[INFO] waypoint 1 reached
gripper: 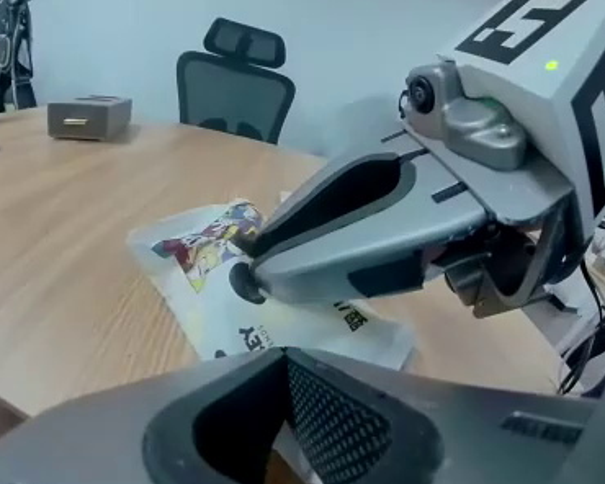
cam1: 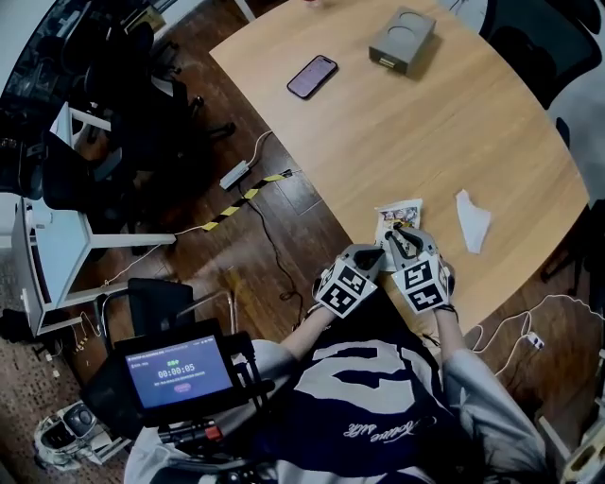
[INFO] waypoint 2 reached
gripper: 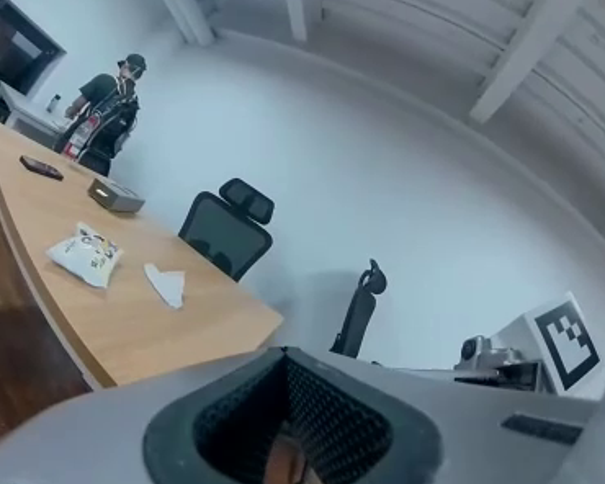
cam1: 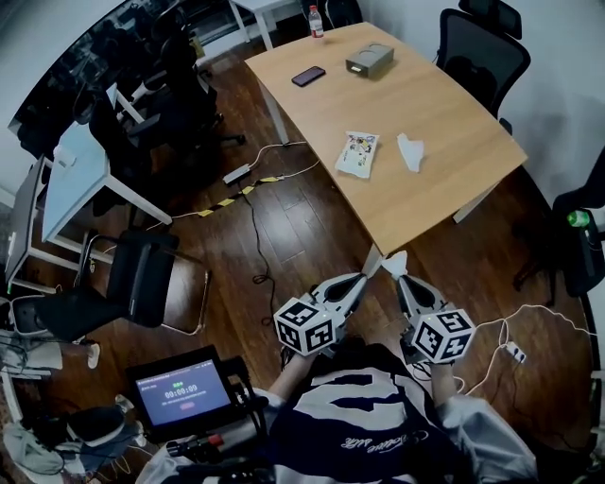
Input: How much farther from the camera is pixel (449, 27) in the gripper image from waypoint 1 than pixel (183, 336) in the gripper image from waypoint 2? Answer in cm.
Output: 73.0
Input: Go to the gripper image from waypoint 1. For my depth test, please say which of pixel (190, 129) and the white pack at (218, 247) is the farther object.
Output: pixel (190, 129)
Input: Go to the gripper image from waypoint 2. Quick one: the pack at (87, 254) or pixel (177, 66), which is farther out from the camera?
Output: pixel (177, 66)
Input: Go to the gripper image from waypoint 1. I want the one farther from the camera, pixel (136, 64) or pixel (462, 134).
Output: pixel (136, 64)
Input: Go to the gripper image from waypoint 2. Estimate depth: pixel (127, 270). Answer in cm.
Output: 45.4
